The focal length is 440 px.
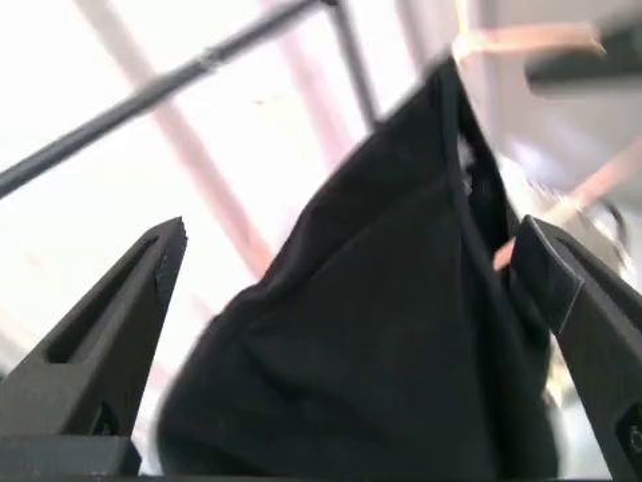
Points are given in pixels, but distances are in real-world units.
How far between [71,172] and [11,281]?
283 millimetres

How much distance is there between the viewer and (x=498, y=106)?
68.15 inches

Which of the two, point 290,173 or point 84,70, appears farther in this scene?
point 290,173

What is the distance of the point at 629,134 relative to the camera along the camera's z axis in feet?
4.673

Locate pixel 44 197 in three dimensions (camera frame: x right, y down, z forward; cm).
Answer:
(-59.3, -9.3, 91.9)

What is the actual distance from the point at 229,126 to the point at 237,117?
1.26 inches

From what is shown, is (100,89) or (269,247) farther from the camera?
(269,247)

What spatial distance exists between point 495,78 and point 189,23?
119.7 centimetres

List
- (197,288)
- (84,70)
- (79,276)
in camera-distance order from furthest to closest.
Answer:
(197,288) > (79,276) > (84,70)

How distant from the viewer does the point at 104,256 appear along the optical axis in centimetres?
103.2

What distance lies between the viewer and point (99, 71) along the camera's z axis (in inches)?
35.36

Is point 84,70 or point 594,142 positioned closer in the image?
point 84,70

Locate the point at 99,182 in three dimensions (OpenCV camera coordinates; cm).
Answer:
(-50.0, -13.1, 97.2)

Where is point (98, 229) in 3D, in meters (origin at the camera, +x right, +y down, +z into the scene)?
(-0.521, -0.026, 1.006)

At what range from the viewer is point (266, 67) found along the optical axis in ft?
3.646

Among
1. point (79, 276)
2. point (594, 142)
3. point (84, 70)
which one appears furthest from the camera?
point (594, 142)

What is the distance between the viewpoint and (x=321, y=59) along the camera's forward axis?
121.2cm

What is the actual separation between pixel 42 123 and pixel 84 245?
0.283 meters

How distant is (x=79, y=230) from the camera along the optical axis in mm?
983

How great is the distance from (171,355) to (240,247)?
35.6 centimetres

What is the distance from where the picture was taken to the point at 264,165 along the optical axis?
119.9 cm

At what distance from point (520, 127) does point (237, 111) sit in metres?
1.174

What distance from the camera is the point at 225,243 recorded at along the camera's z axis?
1209mm
